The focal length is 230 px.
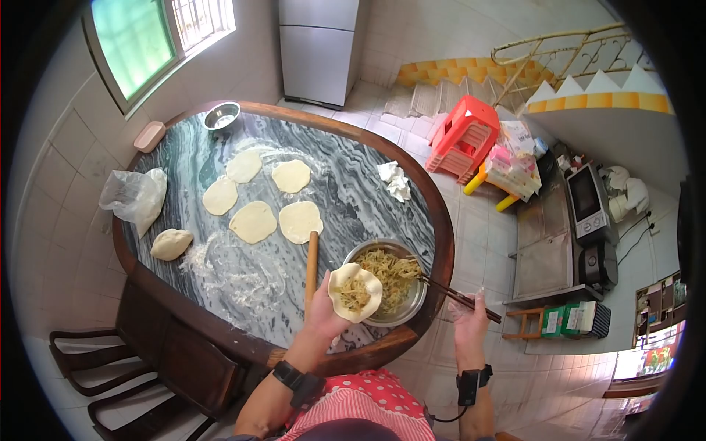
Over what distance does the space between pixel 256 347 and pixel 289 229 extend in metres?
0.325

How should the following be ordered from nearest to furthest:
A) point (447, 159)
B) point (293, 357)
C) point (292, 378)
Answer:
point (292, 378) < point (293, 357) < point (447, 159)

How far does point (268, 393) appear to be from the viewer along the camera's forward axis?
11.03 inches

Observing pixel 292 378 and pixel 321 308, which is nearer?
pixel 292 378

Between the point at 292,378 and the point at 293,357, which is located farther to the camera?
the point at 293,357

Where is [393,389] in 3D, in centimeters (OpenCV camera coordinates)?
(8.1, 30.4, 35.7)

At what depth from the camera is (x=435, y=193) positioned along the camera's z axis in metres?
0.711

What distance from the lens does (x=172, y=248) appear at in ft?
1.625

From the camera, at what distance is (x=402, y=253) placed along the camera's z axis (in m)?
0.599

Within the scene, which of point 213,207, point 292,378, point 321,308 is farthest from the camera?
point 213,207

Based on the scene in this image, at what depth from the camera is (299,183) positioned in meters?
0.647

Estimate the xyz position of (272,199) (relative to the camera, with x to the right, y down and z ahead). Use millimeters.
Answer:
(-226, -94, 621)

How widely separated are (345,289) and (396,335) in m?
0.233

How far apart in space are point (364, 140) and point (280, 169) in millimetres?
307

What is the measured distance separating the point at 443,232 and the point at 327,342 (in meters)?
0.481

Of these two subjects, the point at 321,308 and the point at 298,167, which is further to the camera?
the point at 298,167

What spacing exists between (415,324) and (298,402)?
38.1 centimetres

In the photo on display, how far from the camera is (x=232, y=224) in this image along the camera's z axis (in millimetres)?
581

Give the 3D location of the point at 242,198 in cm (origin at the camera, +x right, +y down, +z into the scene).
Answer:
(-32.4, -10.2, 61.5)

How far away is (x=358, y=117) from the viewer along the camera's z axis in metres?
1.922

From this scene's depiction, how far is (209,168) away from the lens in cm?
64.2

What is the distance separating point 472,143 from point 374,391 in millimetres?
1674

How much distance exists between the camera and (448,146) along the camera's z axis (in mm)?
1480
